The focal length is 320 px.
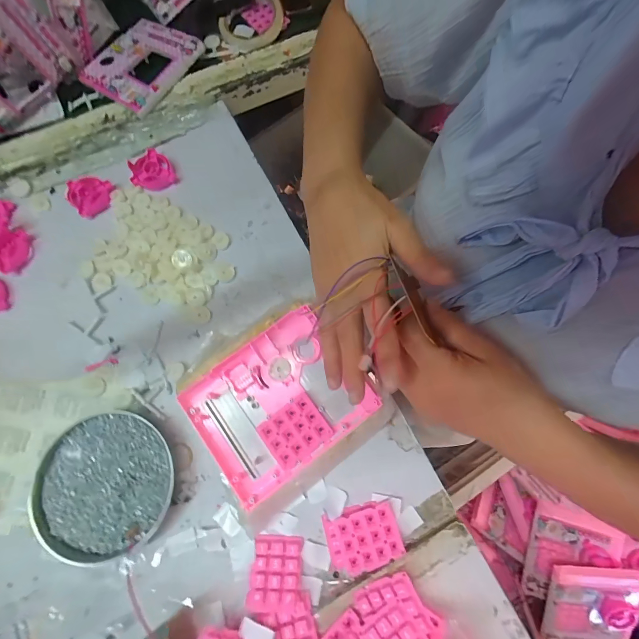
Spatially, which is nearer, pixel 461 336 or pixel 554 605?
pixel 461 336

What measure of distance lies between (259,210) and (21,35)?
336 millimetres

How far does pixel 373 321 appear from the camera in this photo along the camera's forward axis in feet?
0.74

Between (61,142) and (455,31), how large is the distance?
48.2cm

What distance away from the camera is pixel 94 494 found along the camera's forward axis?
0.32 metres

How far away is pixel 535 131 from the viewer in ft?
0.63

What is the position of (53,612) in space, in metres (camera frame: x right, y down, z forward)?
(-0.254, 0.279, 0.303)

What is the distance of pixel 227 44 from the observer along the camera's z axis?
1.554 feet

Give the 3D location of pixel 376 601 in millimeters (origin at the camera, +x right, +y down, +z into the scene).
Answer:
(53, 262, 295)

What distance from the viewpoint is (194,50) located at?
447mm

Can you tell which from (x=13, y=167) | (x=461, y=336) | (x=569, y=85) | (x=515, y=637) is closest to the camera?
(x=569, y=85)

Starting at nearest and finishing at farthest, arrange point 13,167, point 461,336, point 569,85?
1. point 569,85
2. point 461,336
3. point 13,167

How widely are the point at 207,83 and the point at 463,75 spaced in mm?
366

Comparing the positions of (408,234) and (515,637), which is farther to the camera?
(515,637)

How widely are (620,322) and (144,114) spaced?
550 millimetres

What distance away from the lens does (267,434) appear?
0.31 metres

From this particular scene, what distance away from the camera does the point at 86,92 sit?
0.45 metres

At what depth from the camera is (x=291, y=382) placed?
0.34 meters

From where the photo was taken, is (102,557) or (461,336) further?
(102,557)

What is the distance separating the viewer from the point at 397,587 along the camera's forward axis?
0.29 m

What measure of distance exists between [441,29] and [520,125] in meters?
0.08

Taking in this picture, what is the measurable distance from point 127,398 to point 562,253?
1.366 feet

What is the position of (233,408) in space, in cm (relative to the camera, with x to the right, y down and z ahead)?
(-8.8, 9.1, 32.6)
